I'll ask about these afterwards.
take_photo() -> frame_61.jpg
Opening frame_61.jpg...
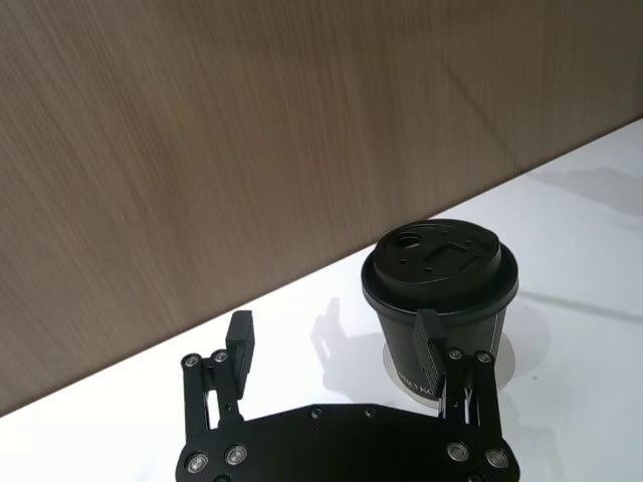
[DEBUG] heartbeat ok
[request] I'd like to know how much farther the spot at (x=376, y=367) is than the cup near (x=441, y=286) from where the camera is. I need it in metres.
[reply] 0.098m.
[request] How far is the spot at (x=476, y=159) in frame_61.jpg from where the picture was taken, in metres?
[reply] 0.476m.
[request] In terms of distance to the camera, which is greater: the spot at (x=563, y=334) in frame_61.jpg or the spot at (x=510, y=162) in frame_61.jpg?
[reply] The spot at (x=510, y=162) in frame_61.jpg.
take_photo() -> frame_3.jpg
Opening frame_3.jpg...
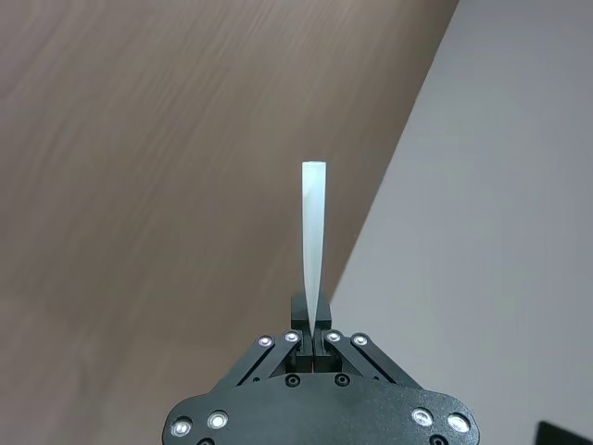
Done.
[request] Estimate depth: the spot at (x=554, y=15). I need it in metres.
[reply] 0.543m.
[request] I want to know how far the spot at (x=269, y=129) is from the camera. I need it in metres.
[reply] 0.379m.
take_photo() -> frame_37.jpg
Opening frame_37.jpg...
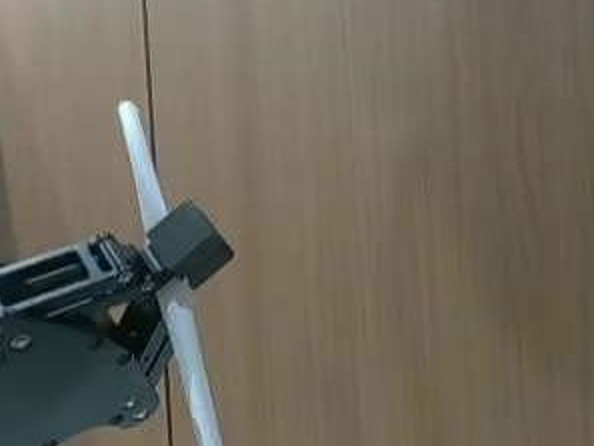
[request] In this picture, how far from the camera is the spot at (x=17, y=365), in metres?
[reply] 0.220m.
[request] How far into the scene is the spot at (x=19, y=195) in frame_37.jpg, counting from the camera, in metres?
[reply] 0.848m.
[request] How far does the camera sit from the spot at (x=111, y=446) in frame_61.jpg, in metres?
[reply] 0.289m.
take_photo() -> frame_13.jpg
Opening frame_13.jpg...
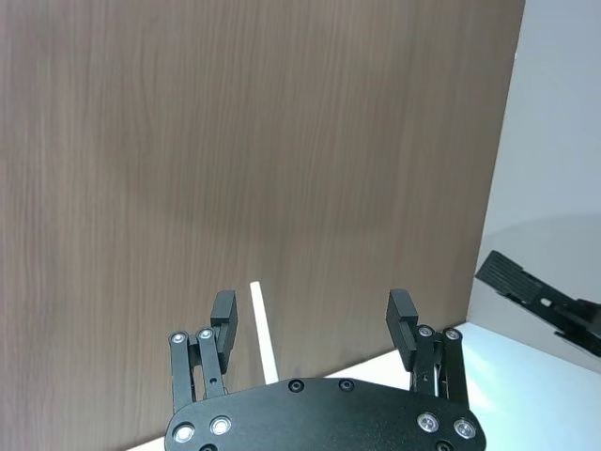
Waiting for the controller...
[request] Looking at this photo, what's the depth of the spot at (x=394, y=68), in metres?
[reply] 0.451m.
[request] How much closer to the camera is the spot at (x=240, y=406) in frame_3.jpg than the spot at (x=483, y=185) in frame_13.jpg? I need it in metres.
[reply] 0.564m.
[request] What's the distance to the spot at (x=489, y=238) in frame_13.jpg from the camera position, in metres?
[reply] 0.704m.
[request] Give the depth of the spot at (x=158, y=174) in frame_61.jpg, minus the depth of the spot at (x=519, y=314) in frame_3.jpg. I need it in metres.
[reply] -0.115m.
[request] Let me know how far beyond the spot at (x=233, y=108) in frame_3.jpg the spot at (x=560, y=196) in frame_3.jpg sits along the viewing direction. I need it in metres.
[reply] 0.120m.
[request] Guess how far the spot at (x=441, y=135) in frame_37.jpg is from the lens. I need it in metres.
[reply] 0.455m.
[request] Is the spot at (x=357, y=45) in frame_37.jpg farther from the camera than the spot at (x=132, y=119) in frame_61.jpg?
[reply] Yes.
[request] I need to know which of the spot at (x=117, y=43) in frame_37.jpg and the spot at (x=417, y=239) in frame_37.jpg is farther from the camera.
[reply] The spot at (x=117, y=43) in frame_37.jpg.
